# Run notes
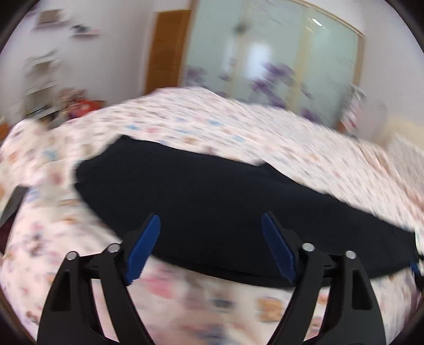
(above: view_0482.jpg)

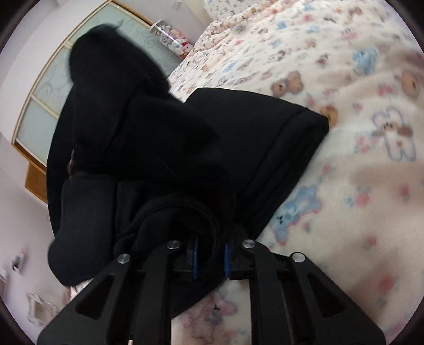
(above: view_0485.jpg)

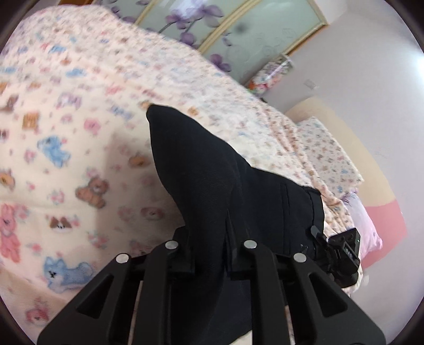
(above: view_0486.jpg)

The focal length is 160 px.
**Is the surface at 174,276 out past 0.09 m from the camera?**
No

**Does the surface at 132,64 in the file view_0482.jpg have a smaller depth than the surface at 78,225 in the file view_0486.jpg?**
No

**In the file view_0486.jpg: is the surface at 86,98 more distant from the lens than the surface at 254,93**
No

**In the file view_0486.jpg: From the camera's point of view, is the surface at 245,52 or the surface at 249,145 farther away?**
surface at 245,52

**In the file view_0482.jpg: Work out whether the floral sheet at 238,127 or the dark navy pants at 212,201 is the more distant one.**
floral sheet

